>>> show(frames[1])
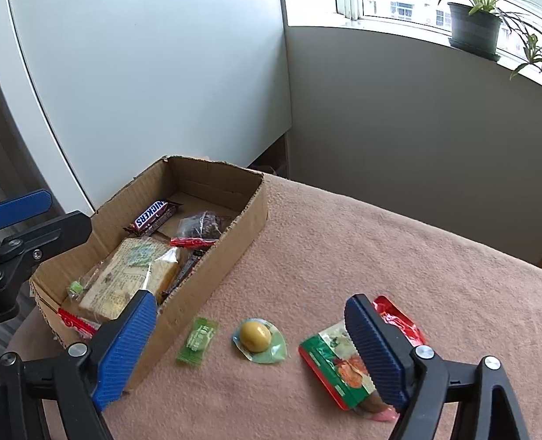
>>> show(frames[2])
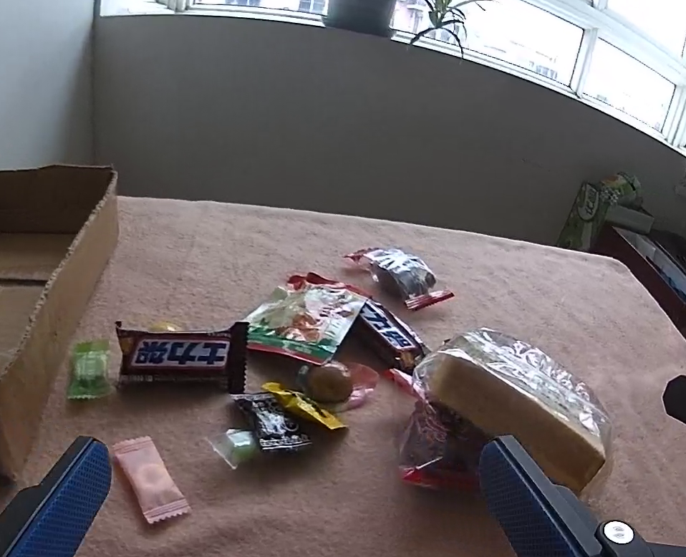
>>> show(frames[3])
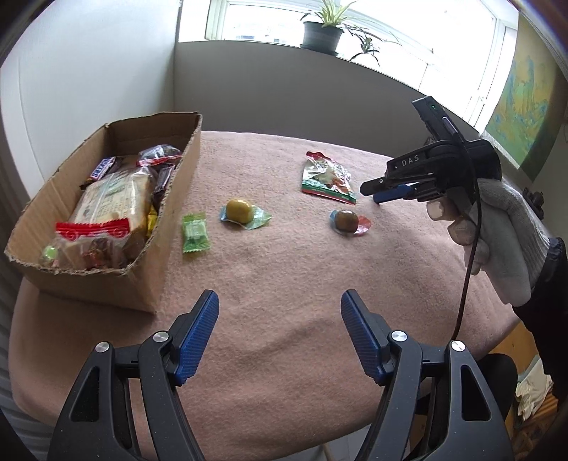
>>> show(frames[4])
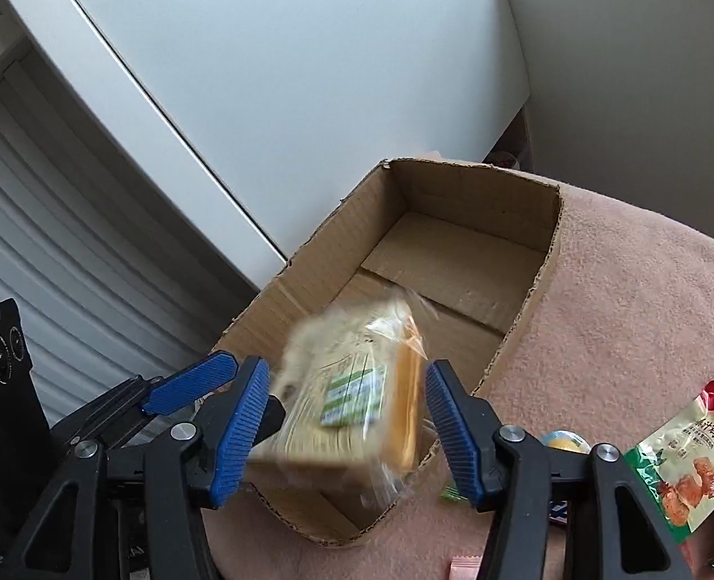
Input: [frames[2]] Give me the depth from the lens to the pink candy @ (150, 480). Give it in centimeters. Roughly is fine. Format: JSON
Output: {"answer_cm": 18}
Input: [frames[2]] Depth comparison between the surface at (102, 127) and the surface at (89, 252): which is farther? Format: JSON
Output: {"answer": "surface at (102, 127)"}
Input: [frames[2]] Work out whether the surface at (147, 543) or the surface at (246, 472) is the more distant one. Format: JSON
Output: {"answer": "surface at (246, 472)"}
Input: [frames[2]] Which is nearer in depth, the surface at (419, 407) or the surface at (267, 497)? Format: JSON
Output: {"answer": "surface at (267, 497)"}
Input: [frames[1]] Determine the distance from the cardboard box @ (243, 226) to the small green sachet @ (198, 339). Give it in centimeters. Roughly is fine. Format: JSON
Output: {"answer_cm": 11}
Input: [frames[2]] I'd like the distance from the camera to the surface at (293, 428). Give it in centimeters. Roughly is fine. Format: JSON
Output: {"answer_cm": 22}
